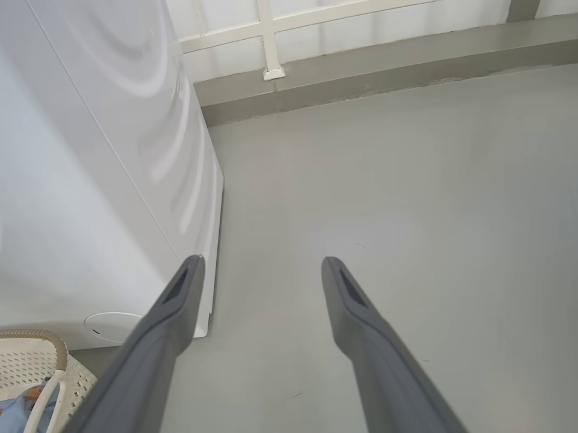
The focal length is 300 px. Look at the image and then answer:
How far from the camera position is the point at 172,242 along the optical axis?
1.154 ft

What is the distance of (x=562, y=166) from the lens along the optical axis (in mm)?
580

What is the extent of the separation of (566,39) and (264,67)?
84.4 cm

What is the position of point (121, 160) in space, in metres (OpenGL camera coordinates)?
(-0.159, 0.054, -0.262)

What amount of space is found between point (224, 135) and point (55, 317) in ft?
2.15

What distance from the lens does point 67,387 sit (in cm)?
30.1

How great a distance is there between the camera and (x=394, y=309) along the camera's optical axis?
431 millimetres

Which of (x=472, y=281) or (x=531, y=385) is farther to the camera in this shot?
(x=472, y=281)

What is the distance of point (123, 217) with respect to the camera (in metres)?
0.25

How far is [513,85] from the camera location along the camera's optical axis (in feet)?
2.68

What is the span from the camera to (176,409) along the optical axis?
1.211ft

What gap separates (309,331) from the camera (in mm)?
424

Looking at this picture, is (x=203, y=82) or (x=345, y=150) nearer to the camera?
(x=345, y=150)

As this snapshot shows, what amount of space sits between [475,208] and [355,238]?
21.1cm

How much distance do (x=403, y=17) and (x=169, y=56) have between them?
85.6cm

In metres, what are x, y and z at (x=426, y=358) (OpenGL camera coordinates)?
(0.168, -0.175, -0.381)

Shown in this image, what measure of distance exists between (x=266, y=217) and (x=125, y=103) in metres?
0.36

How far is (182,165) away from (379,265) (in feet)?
1.14

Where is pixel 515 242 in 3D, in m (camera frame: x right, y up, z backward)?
(0.343, -0.039, -0.482)

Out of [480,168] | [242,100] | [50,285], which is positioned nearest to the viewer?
[50,285]

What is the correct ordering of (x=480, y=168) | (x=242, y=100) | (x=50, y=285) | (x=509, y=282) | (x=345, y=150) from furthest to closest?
(x=242, y=100) > (x=345, y=150) > (x=480, y=168) > (x=509, y=282) > (x=50, y=285)

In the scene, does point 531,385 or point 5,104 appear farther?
point 531,385

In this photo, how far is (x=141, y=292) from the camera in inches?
12.77
